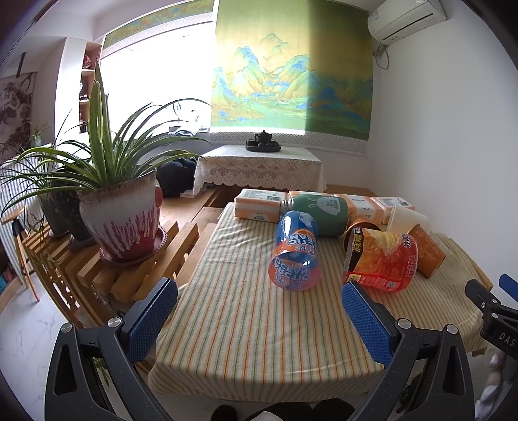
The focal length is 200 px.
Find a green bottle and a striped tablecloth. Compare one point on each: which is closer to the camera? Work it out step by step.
Green bottle: pixel (319, 212), depth ≈ 33.5 cm
Striped tablecloth: pixel (246, 317), depth ≈ 20.9 cm
Depths: 20.9 < 33.5
Closer: striped tablecloth
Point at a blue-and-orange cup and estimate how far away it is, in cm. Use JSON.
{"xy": [295, 253], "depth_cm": 22.4}
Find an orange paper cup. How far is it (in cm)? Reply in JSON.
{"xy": [427, 251], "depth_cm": 24.5}
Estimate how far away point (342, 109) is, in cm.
145.4
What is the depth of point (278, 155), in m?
1.130
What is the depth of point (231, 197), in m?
1.523
